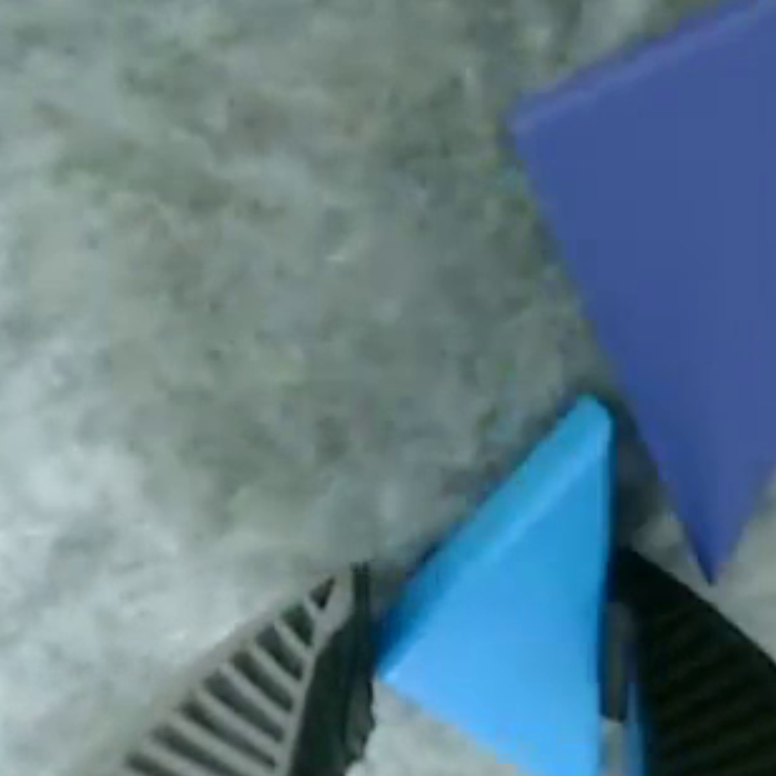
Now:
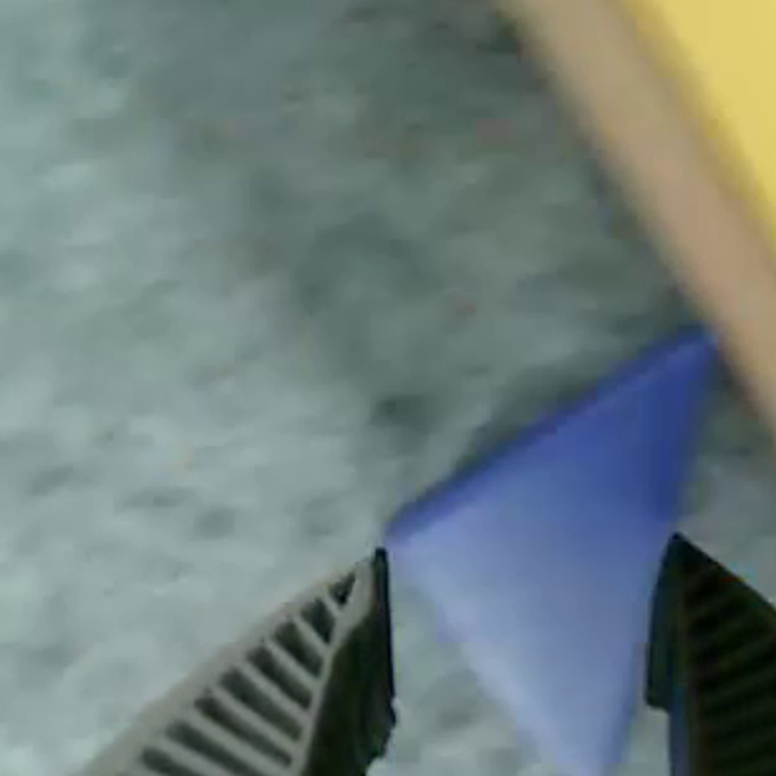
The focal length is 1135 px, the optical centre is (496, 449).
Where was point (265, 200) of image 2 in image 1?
out of view
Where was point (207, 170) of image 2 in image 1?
out of view
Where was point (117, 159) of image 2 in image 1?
out of view
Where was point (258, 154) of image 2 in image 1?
out of view
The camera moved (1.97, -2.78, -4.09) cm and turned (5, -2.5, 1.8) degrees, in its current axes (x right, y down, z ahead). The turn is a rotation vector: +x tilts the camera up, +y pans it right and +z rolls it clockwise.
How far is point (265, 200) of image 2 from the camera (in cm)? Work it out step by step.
In image 1: out of view, so can't triangulate
Estimated depth ~ 13.5 cm
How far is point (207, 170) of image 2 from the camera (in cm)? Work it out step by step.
In image 1: out of view, so can't triangulate
Estimated depth ~ 13.5 cm
